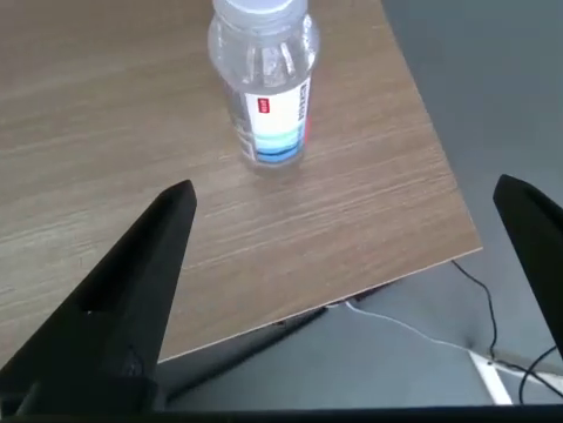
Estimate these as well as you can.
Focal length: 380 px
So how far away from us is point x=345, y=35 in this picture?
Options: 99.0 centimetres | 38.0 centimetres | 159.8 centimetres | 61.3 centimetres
38.0 centimetres
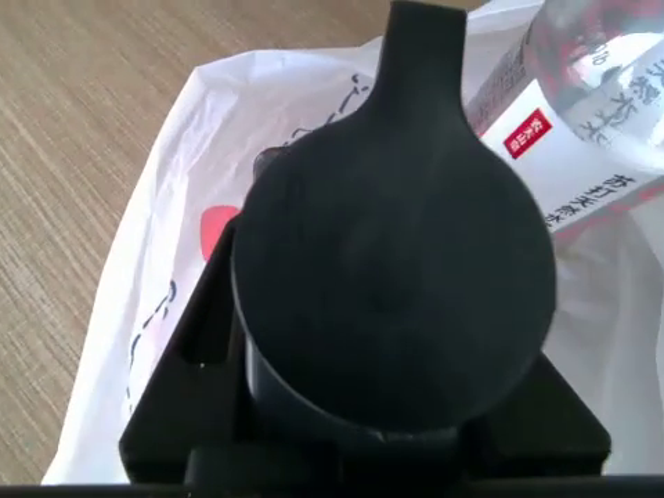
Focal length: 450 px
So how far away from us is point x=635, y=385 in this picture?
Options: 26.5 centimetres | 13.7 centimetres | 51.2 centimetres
26.5 centimetres
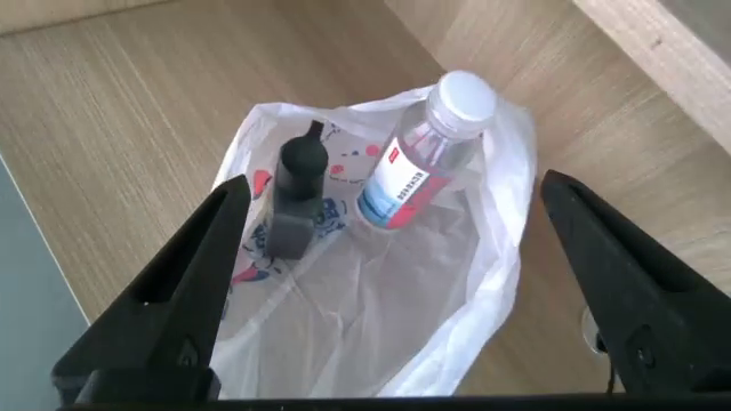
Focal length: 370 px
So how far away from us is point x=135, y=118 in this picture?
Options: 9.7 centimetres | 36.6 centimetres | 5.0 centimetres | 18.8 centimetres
36.6 centimetres
